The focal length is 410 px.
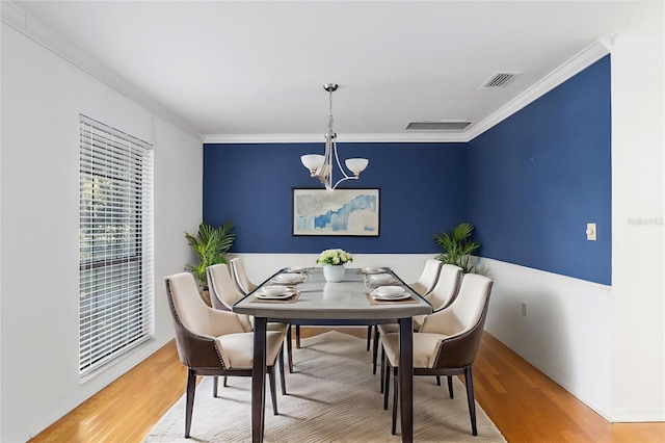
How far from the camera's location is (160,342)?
4430 mm

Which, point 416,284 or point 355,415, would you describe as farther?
point 416,284

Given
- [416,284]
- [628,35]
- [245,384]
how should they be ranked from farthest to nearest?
[416,284], [245,384], [628,35]

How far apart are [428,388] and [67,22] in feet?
11.7

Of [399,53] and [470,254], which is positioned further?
[470,254]

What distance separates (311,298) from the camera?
9.02ft

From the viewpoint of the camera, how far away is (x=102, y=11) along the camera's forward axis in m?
2.41

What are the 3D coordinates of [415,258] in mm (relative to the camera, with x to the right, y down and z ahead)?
(1165, 520, 5844)

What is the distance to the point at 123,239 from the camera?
3766 millimetres

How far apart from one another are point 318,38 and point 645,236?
2.54m

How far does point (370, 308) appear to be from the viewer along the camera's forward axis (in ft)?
7.91

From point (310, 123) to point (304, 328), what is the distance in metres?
2.59

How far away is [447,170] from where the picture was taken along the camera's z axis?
585 cm

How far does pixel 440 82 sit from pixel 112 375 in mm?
3727

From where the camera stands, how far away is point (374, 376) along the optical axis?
350cm

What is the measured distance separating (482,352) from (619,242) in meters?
1.92

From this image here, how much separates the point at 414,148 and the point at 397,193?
69 cm

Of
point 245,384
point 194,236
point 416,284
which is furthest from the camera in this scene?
point 194,236

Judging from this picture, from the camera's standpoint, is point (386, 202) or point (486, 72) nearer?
point (486, 72)

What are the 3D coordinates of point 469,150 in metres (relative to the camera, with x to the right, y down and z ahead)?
(1.91, -0.99, 5.79)

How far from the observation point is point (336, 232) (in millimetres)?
5871

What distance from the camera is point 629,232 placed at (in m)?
2.75

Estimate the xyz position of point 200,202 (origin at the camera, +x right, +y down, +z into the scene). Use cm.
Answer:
(-186, -27, 581)
